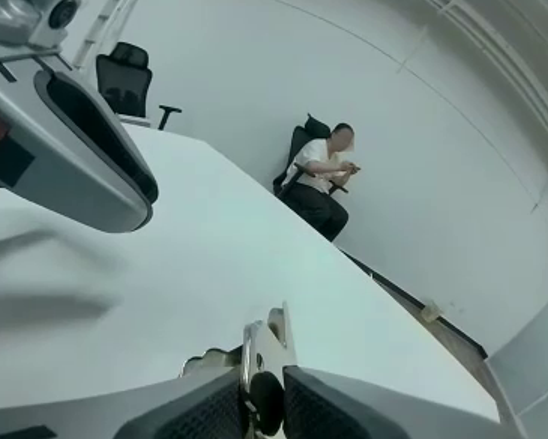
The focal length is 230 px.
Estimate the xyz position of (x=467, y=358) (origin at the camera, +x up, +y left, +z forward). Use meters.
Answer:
(-1.848, -2.770, 2.228)

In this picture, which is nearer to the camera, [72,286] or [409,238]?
[72,286]

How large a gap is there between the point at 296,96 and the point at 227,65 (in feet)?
2.62

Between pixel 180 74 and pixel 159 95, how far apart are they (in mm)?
356

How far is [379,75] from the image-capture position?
77.43 inches

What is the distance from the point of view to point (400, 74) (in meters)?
1.92

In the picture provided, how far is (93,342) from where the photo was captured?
0.11 metres

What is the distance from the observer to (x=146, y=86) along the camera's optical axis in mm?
1656

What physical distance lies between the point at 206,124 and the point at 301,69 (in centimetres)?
113.6

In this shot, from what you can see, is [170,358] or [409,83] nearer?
[170,358]

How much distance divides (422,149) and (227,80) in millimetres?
2134

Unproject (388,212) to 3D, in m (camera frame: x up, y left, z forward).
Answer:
(0.098, -1.269, 2.382)

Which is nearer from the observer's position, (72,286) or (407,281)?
(72,286)

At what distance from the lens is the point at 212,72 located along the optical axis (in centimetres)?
220.3

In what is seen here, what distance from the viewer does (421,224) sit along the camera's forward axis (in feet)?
7.70

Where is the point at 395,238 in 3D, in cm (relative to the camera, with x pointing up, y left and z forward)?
(-19.2, -142.3, 245.9)

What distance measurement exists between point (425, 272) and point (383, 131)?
179.5 cm

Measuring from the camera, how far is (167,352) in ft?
0.44

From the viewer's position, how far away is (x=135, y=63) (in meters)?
1.55

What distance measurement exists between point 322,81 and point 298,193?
3.880 feet

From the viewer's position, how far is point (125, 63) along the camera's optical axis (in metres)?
1.49

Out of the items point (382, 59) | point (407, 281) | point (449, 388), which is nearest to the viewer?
point (449, 388)

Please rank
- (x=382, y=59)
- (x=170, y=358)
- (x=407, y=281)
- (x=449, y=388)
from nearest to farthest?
(x=170, y=358), (x=449, y=388), (x=382, y=59), (x=407, y=281)
